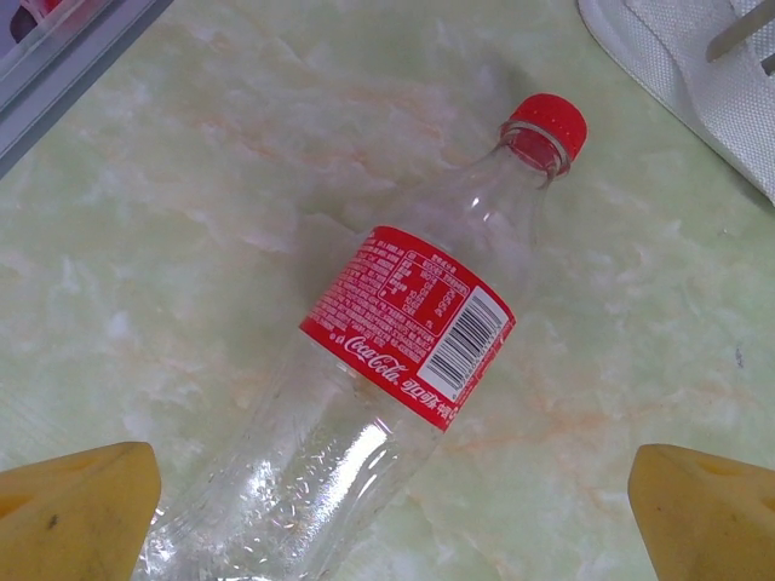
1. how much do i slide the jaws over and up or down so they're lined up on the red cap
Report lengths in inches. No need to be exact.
2 inches to the right, then 2 inches up
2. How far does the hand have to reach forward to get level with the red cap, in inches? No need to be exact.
5 inches
